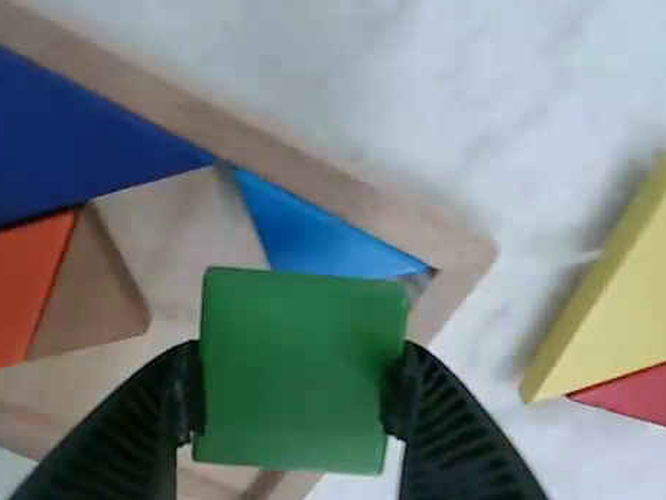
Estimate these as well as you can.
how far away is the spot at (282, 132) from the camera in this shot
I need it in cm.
13.8 cm
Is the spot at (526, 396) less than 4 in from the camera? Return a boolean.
false
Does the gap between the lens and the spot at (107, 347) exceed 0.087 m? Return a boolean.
true
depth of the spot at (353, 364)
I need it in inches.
4.9 in
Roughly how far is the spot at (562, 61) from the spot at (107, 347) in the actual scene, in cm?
13.1 cm
